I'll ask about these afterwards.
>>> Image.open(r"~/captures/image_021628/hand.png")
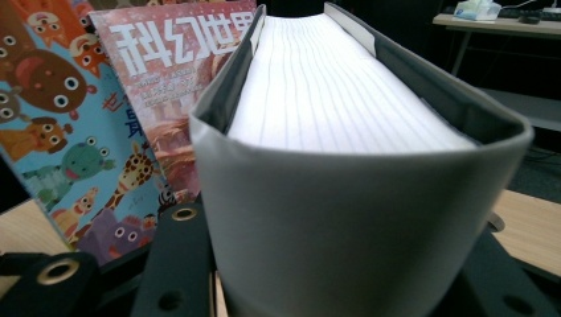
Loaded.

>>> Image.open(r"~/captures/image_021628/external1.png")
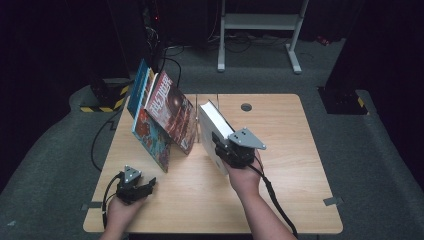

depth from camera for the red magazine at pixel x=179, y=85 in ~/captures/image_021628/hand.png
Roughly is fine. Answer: 0.27 metres
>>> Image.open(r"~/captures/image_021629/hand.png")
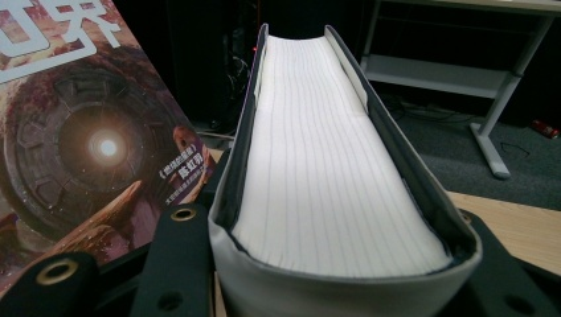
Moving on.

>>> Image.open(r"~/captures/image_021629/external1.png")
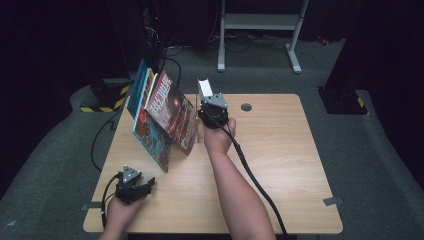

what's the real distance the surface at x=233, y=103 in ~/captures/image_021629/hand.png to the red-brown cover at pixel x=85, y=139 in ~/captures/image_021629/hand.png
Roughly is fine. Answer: 1.47 metres
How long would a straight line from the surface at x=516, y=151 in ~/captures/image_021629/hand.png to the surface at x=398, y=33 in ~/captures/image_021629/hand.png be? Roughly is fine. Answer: 0.91 metres
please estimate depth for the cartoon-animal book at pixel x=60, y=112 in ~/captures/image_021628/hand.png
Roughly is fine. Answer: 0.22 metres
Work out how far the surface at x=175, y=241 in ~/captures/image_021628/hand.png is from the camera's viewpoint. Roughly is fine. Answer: 0.07 metres
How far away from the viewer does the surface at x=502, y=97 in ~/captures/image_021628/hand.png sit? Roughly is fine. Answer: 1.48 metres
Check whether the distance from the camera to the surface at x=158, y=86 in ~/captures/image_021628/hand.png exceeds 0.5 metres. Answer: no
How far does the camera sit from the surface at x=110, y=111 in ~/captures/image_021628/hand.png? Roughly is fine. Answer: 0.25 metres
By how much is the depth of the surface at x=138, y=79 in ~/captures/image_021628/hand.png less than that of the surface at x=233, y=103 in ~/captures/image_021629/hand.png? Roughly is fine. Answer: 1.35 metres
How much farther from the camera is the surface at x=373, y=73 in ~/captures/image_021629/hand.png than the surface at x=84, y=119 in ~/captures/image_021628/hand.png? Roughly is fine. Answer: 1.38 metres
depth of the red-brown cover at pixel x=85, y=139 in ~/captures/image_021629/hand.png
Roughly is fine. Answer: 0.16 metres
